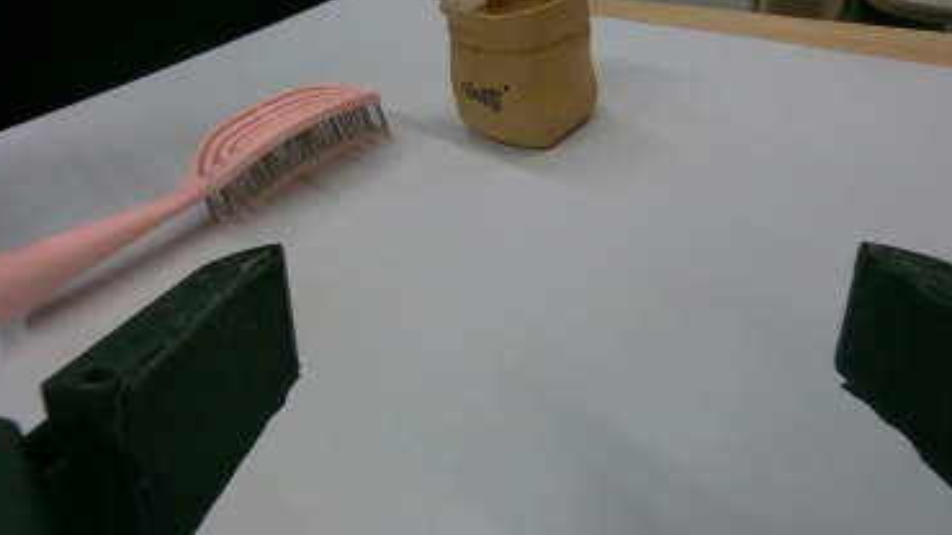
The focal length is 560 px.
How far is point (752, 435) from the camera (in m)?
0.165
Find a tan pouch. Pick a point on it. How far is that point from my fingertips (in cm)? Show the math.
Where the fingertips would meet: at (557, 258), depth: about 11.2 cm
Tan pouch: at (523, 60), depth: about 27.9 cm
Ahead = object depth - fingertip depth = 27.9 - 11.2 = 16.7 cm
Right of the fingertips: about -0.4 cm
Down from the fingertips: about -8.9 cm
Straight-line distance = sqrt(ahead^2 + right^2 + down^2) = sqrt(16.7^2 + (-0.4)^2 + (-8.9)^2) = 18.9 cm
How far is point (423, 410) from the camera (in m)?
0.191
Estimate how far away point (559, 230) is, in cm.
25.4
